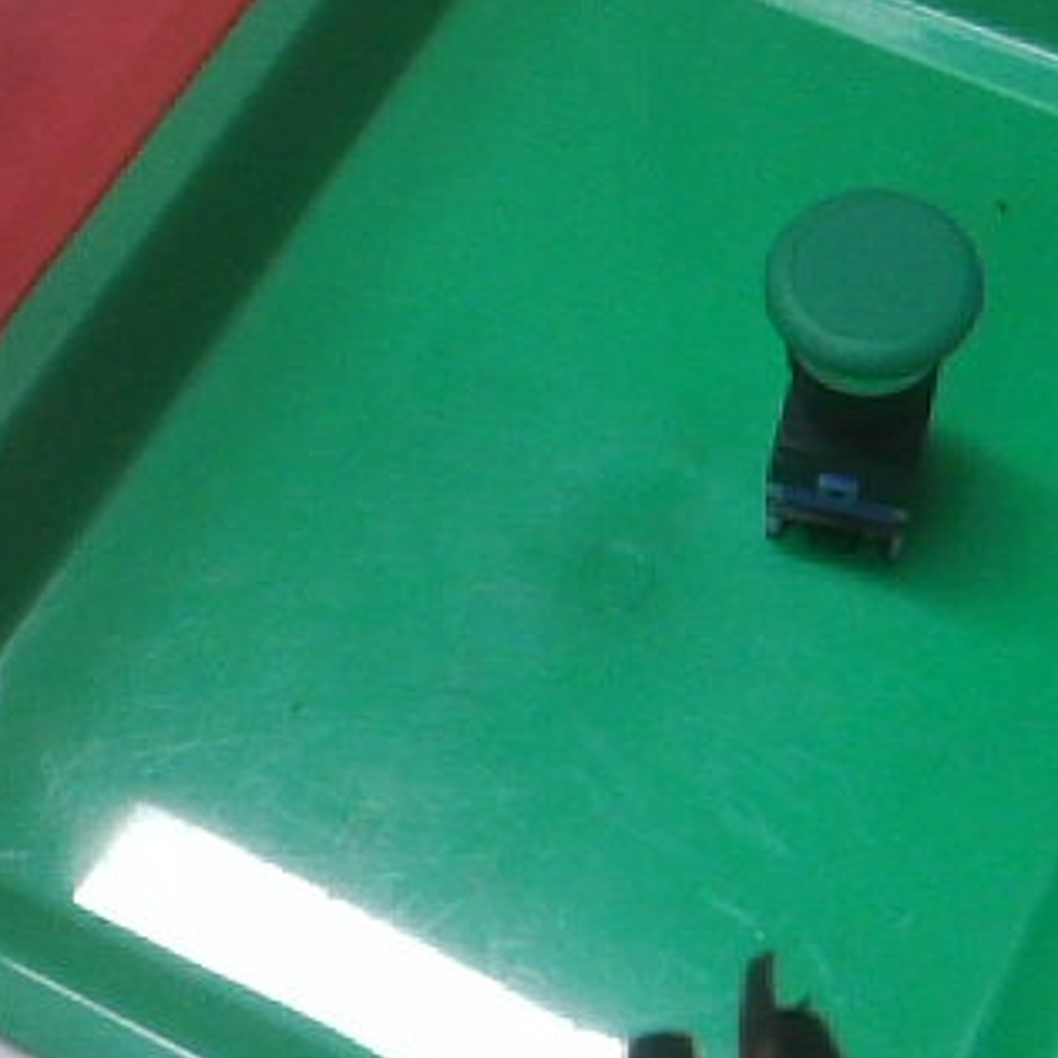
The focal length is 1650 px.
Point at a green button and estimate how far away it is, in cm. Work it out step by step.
Pixel: (871, 273)
Endpoints: (797, 361), (942, 216)
Span in pixels = sqrt((942 - 797)^2 + (361 - 216)^2) = 205 px
Actual span ≈ 3.8 cm
Depth = focal length * actual span / span in pixels = 1650 * 3.8 / 205 = 30.6 cm
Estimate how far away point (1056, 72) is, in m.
0.40
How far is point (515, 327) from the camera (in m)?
0.37
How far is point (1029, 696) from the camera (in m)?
0.34
